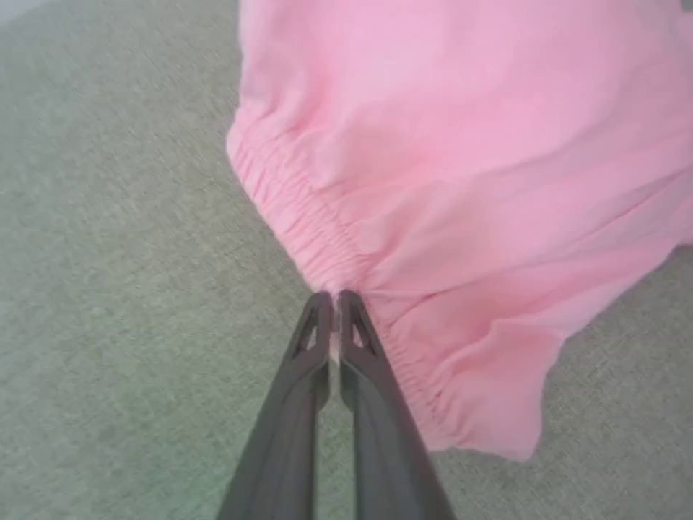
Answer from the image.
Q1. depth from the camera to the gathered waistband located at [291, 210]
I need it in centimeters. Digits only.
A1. 12.2

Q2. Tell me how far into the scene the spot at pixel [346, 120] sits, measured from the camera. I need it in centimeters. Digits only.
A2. 11.8

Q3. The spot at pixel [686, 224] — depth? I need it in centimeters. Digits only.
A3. 11.6

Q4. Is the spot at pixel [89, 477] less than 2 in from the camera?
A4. Nope.

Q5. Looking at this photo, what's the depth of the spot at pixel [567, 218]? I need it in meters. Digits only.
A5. 0.108

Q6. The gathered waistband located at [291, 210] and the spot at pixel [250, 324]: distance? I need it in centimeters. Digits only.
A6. 4.2

